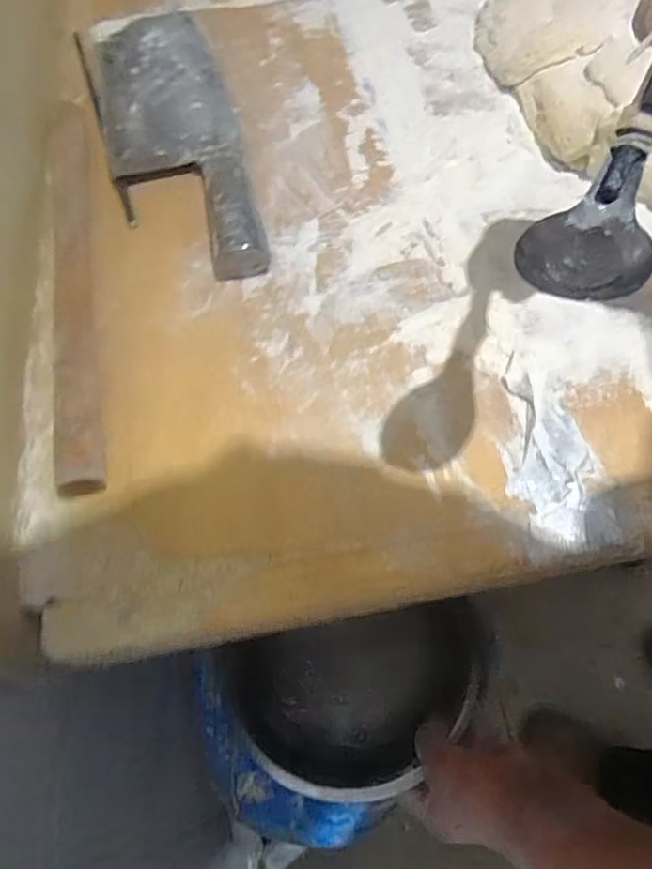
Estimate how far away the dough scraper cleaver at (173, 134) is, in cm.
41.7
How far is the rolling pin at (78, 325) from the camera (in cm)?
34.6
